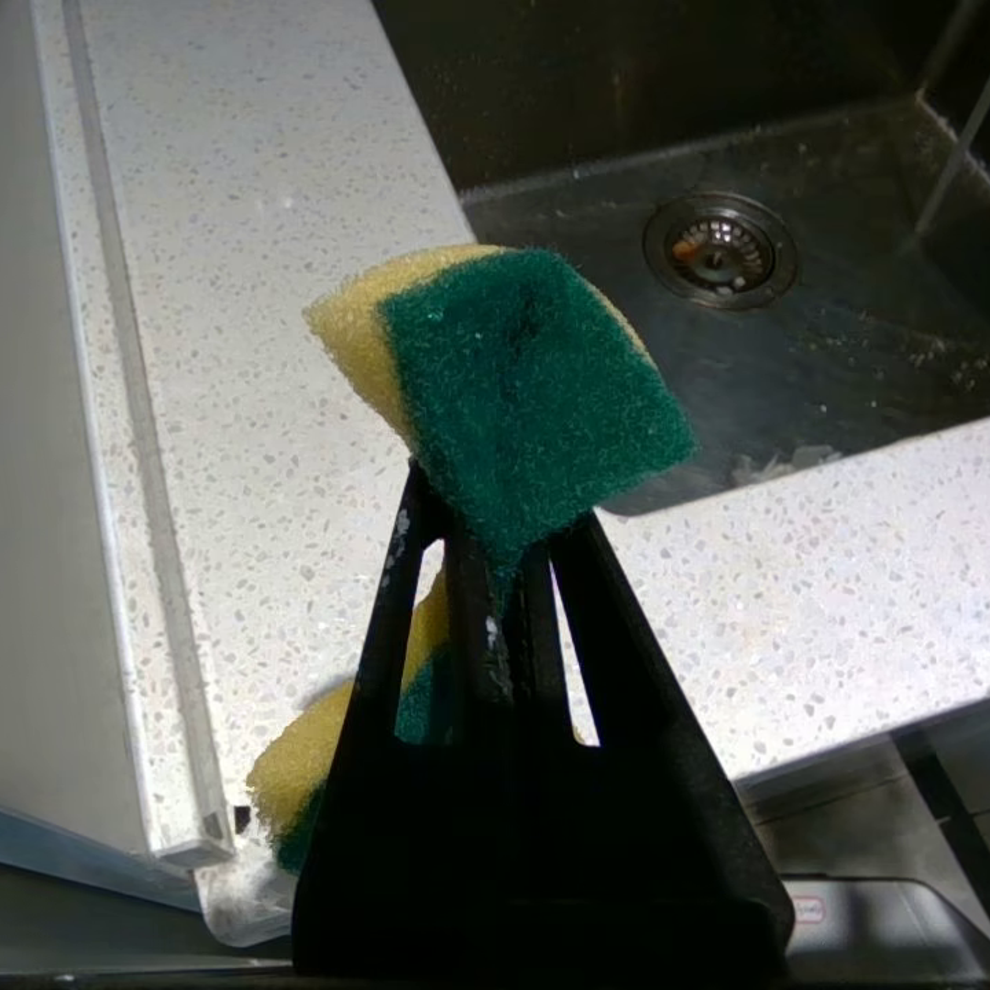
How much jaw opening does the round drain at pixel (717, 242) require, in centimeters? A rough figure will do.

12

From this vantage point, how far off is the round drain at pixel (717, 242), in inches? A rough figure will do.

28

